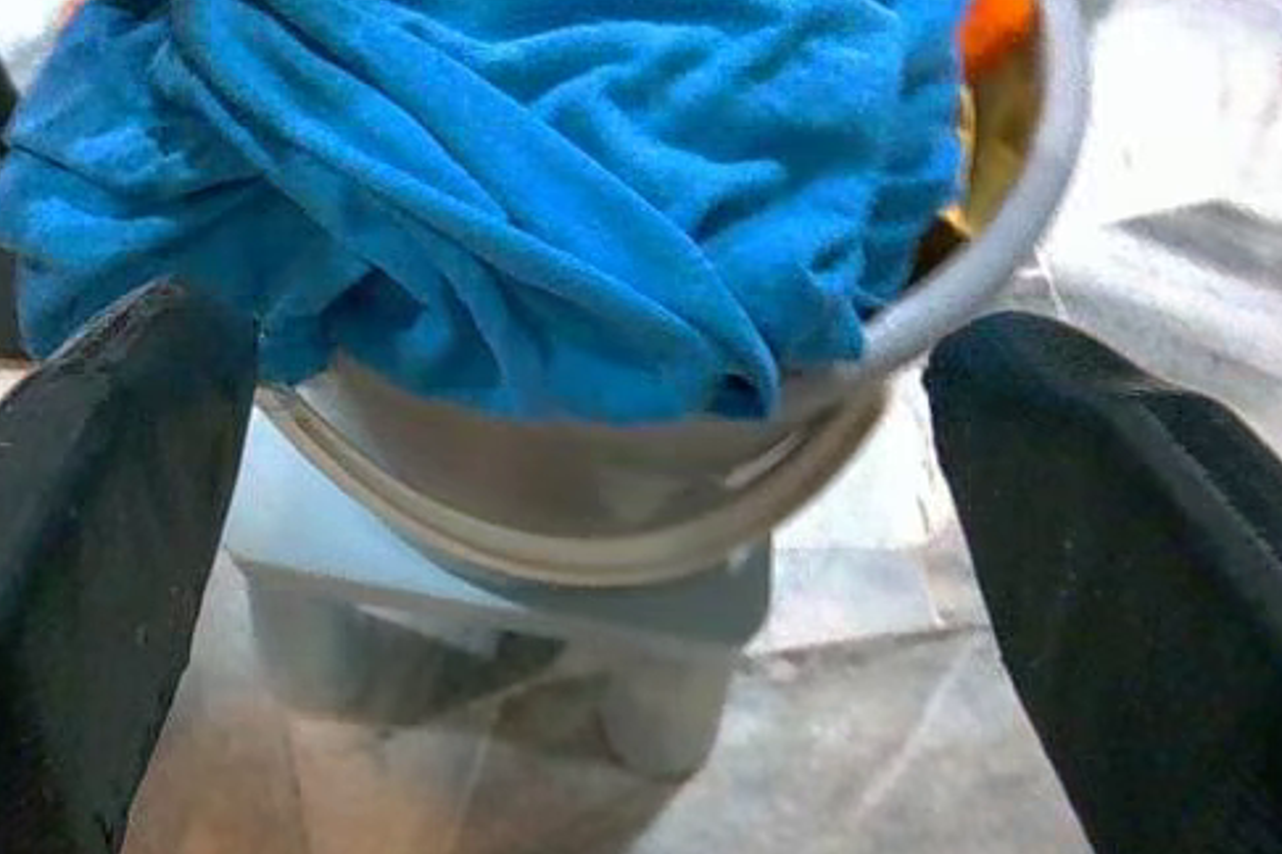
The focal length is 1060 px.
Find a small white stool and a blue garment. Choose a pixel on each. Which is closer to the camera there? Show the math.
Small white stool: at (315, 554), depth ≈ 56.2 cm
Blue garment: at (515, 101), depth ≈ 24.1 cm
Compare the depths: 24.1 < 56.2
Closer to the camera: blue garment
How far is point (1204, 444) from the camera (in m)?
0.072
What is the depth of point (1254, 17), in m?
1.164
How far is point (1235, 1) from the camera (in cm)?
117.4
